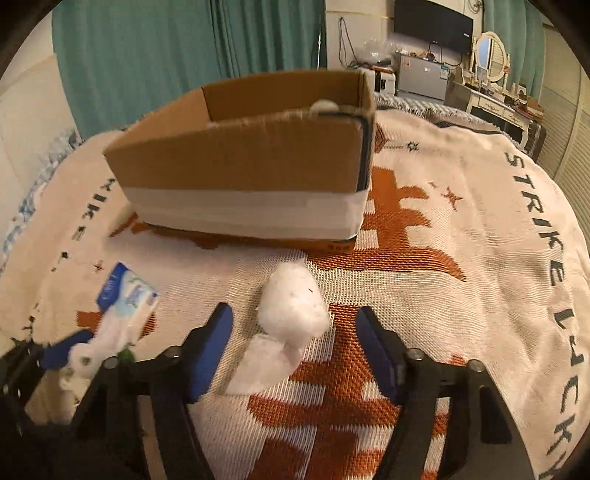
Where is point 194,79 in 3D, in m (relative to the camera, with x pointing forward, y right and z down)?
(1.182, -0.721, -1.201)

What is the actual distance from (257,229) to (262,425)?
0.130 m

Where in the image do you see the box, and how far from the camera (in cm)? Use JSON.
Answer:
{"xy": [243, 155], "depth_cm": 11.6}

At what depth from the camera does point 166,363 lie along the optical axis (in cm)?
6.7

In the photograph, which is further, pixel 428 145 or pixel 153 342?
pixel 428 145

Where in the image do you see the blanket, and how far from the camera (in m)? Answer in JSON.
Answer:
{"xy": [461, 236], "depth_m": 0.183}

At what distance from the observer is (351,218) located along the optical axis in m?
0.145

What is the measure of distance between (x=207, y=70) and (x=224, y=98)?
5.588 feet

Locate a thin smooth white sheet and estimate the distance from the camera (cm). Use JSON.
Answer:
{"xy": [266, 366], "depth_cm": 12.1}

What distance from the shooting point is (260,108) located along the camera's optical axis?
255mm

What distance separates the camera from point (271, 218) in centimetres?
15.1

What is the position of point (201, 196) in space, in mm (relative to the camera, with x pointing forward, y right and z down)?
(144, -64, -35)

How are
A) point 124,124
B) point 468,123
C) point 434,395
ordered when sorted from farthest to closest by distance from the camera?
point 124,124 → point 468,123 → point 434,395

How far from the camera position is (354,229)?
15.3cm

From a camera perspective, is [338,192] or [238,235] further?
[238,235]

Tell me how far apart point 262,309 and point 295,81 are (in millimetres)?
253

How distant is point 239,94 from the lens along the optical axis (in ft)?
0.796

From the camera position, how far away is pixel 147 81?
0.807 m

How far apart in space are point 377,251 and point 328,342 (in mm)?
86

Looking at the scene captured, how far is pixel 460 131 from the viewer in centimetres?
29.8
